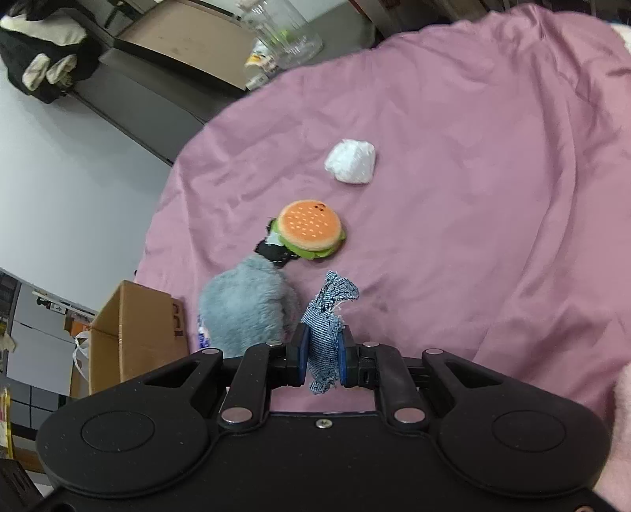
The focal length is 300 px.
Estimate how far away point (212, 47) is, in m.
0.629
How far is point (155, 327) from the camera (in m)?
0.305
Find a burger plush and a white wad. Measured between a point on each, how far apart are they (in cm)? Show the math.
Burger plush: at (309, 228), depth ≈ 24.6 cm
White wad: at (351, 161), depth ≈ 25.9 cm
Offset across the image ≈ 7.4 cm
Depth offset = 25.9 − 24.6 = 1.3 cm
Total distance = √(offset across the image² + depth offset²) = √(7.4² + 1.3²) = 7.5 cm
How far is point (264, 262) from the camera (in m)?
0.243
